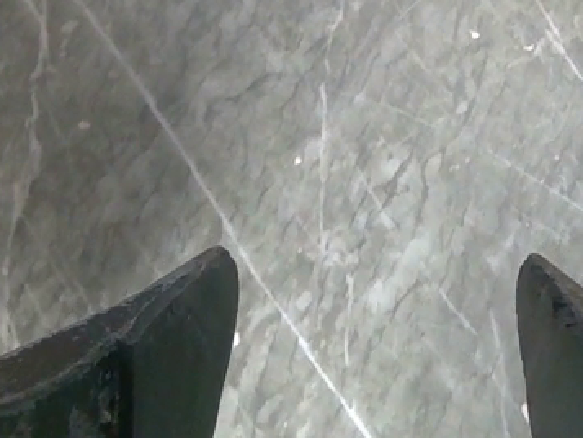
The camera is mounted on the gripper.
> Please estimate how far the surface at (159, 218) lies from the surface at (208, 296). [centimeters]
24 centimeters.
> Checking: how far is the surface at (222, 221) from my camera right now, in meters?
0.37 meters.
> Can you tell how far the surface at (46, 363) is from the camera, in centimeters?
9 centimeters.
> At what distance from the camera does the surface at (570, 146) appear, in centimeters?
40 centimeters.
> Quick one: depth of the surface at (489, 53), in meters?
0.40 meters.
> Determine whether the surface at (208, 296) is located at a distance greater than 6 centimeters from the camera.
Yes.
